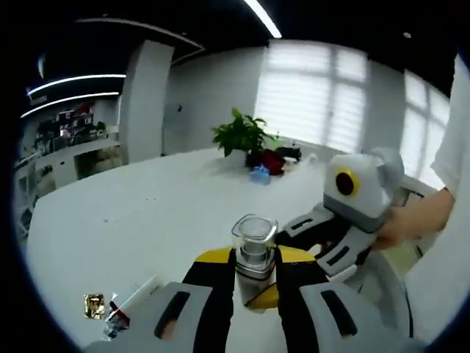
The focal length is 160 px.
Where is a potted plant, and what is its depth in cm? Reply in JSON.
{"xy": [240, 137], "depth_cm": 89.7}
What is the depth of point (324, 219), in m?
0.154
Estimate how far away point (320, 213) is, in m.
0.165
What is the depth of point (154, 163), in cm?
91.9
